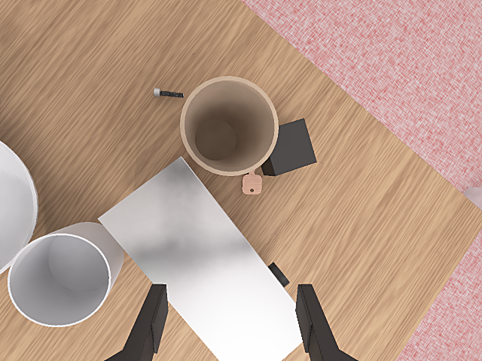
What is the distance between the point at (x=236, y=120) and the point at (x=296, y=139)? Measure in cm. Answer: ~6 cm.
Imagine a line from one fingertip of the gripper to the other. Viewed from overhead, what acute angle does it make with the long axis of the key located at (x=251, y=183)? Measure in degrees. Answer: ~88 degrees.
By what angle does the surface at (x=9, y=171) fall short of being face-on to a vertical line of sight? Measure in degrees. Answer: ~35 degrees.
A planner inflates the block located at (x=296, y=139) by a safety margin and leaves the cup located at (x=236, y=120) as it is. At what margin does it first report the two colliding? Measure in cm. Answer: ~1 cm.
